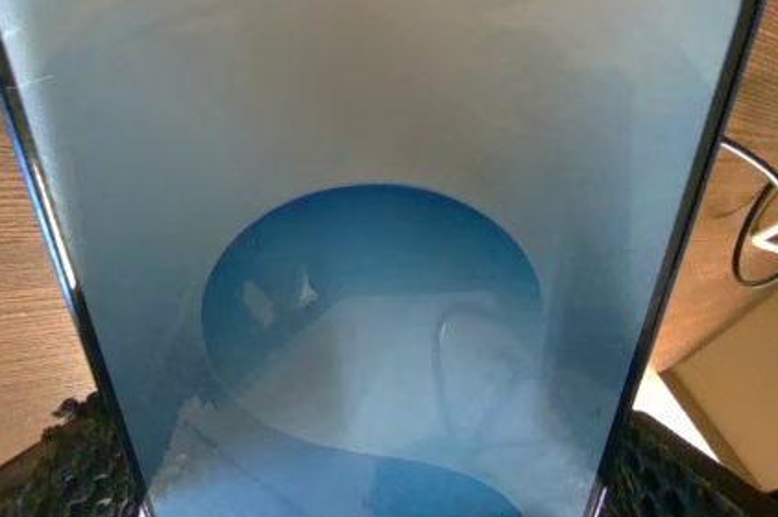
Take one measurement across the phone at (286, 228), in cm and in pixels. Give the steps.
Physical size ≈ 8.0 cm
Edges: (43, 228), (690, 228)
Size in the image = 690 − 43 = 647 px
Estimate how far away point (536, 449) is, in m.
0.09
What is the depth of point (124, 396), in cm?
8.6
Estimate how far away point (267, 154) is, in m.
0.07
